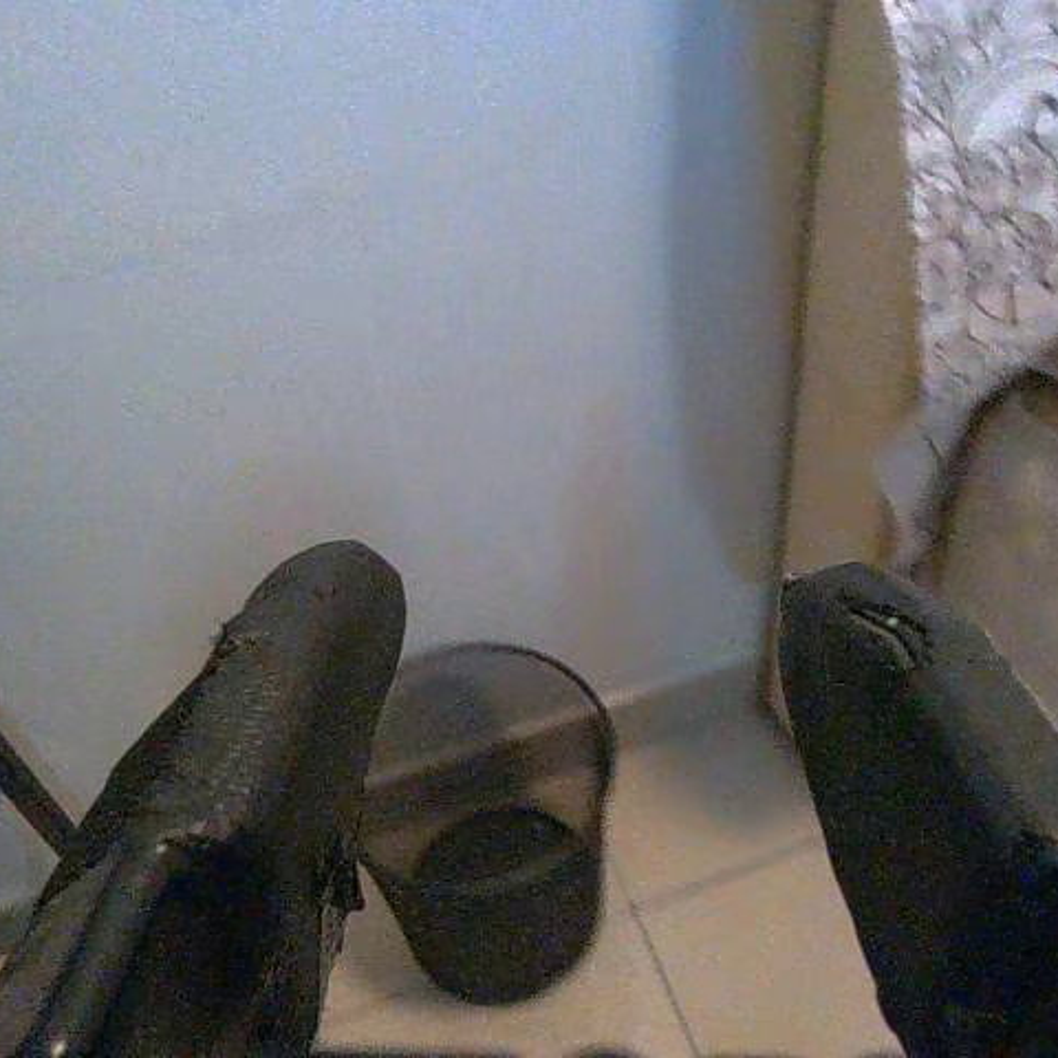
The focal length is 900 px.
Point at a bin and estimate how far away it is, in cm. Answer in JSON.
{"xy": [492, 816], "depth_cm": 91.3}
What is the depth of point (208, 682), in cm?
7.2
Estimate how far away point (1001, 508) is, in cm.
59.6
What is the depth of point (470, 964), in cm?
79.8
